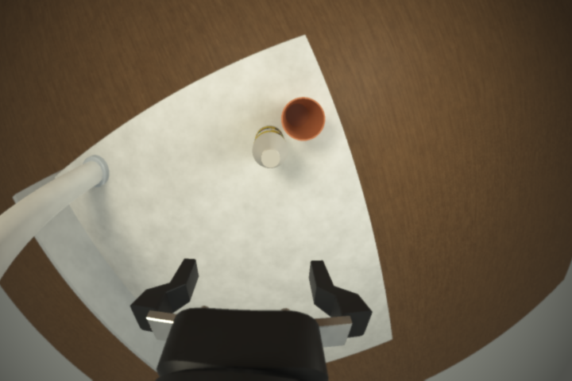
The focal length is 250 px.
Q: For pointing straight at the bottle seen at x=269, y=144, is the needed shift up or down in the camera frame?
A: Up.
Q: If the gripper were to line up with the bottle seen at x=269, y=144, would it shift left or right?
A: The bottle seen at x=269, y=144? right.
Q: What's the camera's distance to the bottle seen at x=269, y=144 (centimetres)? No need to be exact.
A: Estimated at 42 centimetres.
